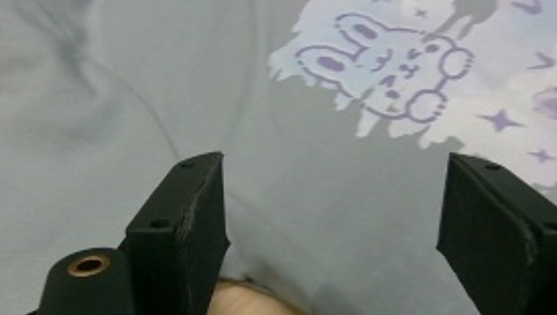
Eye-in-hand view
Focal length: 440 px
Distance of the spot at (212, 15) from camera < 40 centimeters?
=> yes
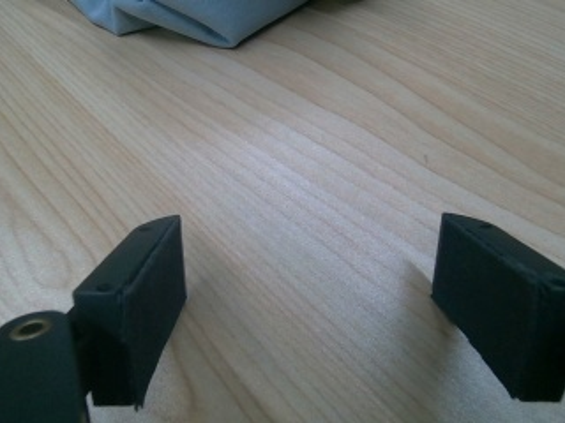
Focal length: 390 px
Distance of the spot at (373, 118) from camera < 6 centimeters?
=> no
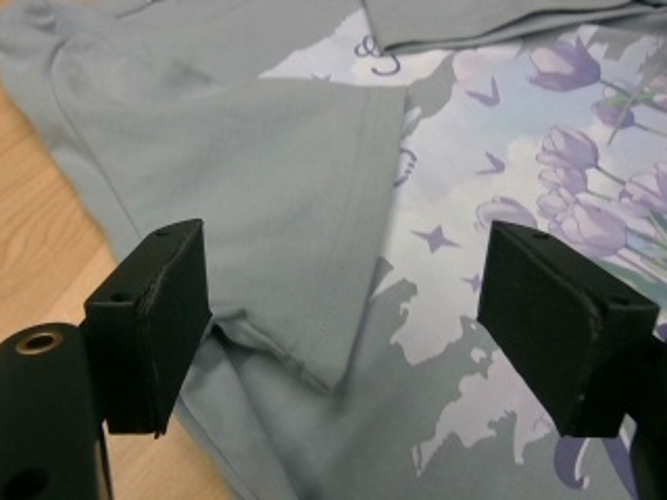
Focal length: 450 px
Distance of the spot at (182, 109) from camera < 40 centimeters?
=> yes
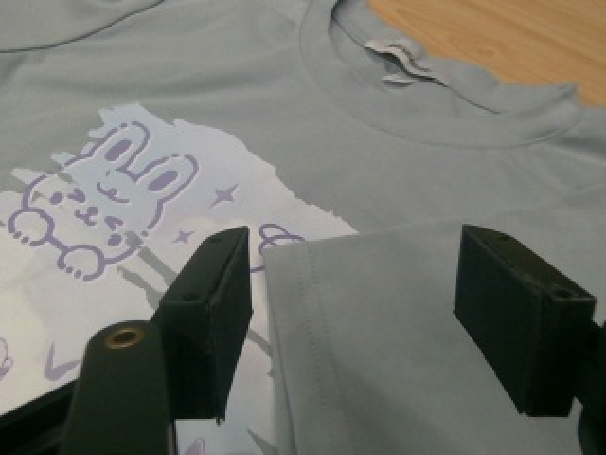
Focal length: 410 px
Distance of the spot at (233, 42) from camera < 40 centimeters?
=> yes
